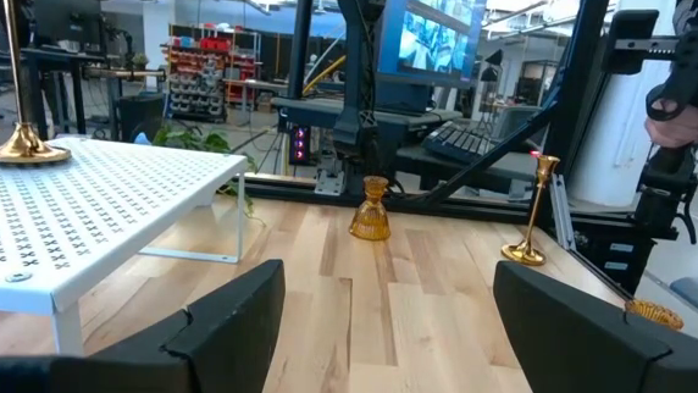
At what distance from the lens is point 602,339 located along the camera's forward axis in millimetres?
65

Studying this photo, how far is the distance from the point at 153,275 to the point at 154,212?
0.22 m

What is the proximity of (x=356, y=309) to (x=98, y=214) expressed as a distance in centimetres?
27.6

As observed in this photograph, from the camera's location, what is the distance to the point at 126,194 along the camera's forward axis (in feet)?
1.06

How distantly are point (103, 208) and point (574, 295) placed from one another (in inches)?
12.29

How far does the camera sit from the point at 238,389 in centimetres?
7.4

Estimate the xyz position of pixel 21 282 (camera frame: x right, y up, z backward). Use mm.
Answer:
(-159, -42, -192)

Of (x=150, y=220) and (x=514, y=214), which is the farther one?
(x=514, y=214)

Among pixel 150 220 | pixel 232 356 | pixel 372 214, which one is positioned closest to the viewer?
pixel 232 356

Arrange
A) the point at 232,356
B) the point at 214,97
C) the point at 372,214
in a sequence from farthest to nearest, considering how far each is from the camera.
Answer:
1. the point at 214,97
2. the point at 372,214
3. the point at 232,356

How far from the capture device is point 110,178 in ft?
1.16

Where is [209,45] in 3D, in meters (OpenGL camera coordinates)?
(-1.140, 1.228, -3.268)

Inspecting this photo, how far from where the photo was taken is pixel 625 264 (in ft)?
2.44

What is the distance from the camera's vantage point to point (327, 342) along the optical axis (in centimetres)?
39.2

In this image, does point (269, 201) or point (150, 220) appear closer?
point (150, 220)

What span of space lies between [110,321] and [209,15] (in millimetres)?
3529

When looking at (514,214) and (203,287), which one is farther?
(514,214)

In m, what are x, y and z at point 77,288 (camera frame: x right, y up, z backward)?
(-0.139, -0.047, -0.201)

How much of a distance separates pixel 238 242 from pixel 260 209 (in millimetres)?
157

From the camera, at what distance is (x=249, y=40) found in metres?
3.34

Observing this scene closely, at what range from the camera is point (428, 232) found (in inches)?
26.34

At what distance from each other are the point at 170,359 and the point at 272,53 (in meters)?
3.58

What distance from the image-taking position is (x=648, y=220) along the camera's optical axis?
0.71 meters
